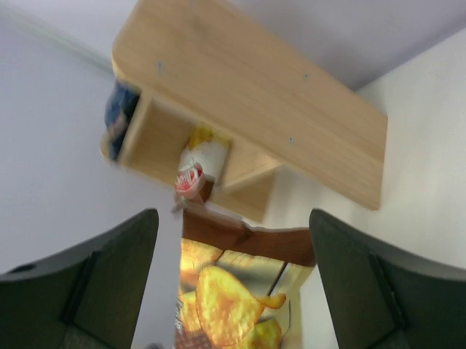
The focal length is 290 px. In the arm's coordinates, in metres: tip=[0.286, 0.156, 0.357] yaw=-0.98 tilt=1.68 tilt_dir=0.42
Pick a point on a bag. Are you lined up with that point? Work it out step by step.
Bag: at (243, 274)
Going straight down, the gripper lands: right of the image
Error right in the image ≈ -0.088 m
Error up in the image ≈ 0.035 m
Image right, in the arm's axes = (cos(yaw), sin(yaw)) = (cos(-0.98), sin(-0.98)) = (0.557, -0.830)
Image up, in the arm's axes = (-sin(yaw), cos(yaw)) = (0.830, 0.557)
Move = error right × image right + error up × image up = -0.088 × (0.557, -0.830) + 0.035 × (0.830, 0.557) = (-0.020, 0.093) m
Target = tip + move = (0.286, 0.156) + (-0.020, 0.093) = (0.266, 0.249) m
Distance to move = √((-0.020)² + 0.093²) = 0.095 m
Lined up (within 0.02 m)? 0.095 ≥ 0.02, so no
